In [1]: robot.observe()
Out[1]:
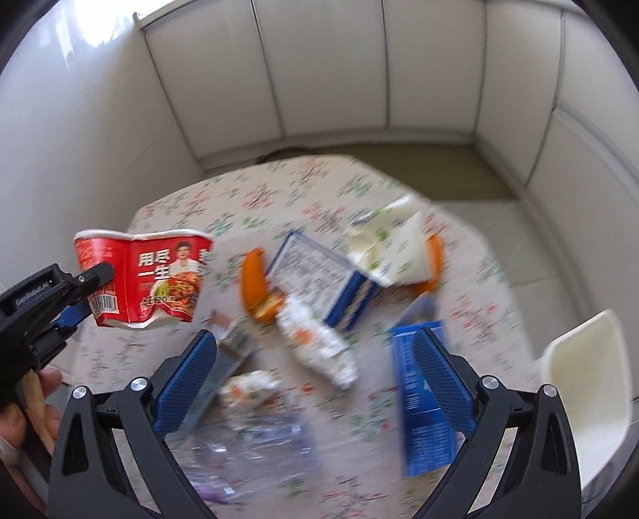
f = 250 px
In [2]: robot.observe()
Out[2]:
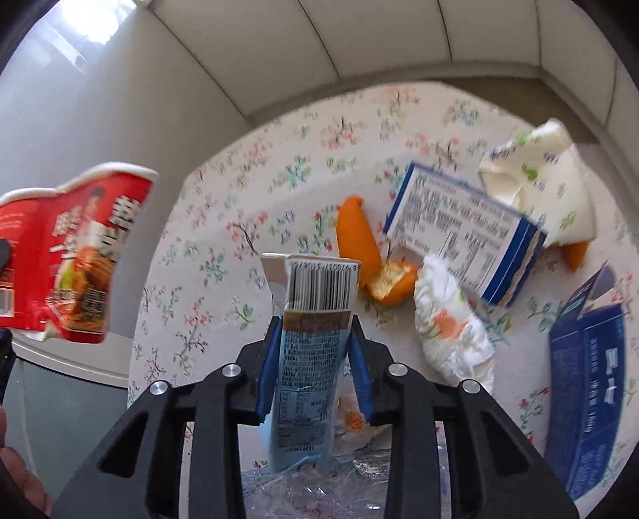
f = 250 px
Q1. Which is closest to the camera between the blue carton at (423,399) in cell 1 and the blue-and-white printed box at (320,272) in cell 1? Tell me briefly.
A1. The blue carton, I think.

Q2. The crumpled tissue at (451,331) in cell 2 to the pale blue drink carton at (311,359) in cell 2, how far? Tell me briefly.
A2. Roughly 3.0 in.

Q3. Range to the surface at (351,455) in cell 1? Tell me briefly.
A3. Around 6.2 in.

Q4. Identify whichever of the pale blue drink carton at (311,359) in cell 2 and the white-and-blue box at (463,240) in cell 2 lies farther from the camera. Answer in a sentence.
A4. The white-and-blue box is deeper.

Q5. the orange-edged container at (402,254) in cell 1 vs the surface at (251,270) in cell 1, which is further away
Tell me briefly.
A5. Farther: the surface at (251,270) in cell 1

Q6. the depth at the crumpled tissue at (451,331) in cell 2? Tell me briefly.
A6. Around 4.5 in.

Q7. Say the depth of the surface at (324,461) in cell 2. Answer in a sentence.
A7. The depth is 4.1 in.

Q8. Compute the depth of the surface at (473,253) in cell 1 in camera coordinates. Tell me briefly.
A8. Estimated at 9.9 in.

